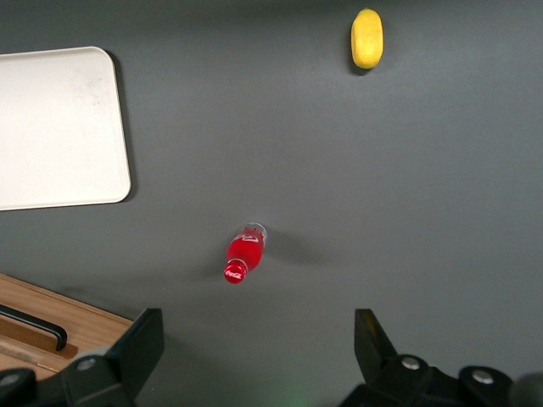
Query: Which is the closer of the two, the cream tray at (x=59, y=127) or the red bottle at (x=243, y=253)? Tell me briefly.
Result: Pretty sure it's the red bottle.
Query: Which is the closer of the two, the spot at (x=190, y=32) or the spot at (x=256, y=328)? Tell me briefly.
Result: Pretty sure it's the spot at (x=190, y=32).
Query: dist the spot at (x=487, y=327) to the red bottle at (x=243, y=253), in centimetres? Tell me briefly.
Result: About 50.3 cm apart.
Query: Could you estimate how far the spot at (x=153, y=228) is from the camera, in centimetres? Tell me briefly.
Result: Around 60.2 cm.
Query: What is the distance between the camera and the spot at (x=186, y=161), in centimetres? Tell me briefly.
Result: That's 58.0 cm.
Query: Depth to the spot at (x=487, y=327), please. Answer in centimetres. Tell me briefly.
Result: I'd estimate 61.7 cm.
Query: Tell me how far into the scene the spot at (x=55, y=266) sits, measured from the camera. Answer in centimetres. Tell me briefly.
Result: Close to 62.1 cm.
